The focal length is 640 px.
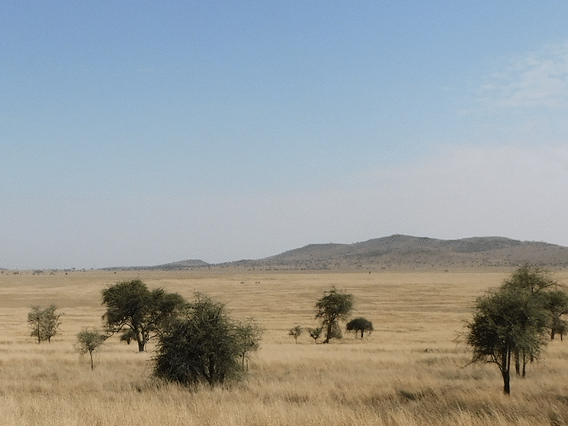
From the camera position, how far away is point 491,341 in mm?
27464

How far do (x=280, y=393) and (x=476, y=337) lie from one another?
1064 cm

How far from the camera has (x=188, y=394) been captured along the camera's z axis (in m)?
18.3

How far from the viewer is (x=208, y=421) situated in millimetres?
11905

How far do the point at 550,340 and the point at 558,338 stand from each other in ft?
41.9

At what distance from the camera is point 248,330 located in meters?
25.4

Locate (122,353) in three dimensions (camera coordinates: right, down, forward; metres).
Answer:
(-12.04, 10.48, 44.49)

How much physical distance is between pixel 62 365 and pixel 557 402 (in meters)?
23.6

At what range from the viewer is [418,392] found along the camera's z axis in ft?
80.0

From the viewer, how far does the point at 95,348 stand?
43896 millimetres

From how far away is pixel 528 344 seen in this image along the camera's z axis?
2683 cm

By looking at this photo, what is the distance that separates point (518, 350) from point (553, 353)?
2638cm

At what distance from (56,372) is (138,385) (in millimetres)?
8244

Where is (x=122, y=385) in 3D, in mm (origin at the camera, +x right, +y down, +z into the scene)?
(-6171, 6611, 22695)

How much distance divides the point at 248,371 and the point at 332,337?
1525 inches

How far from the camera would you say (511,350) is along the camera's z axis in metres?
27.3

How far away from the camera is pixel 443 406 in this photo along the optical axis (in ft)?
58.0

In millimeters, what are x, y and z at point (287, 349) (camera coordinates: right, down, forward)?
(-77, 10486, 47451)
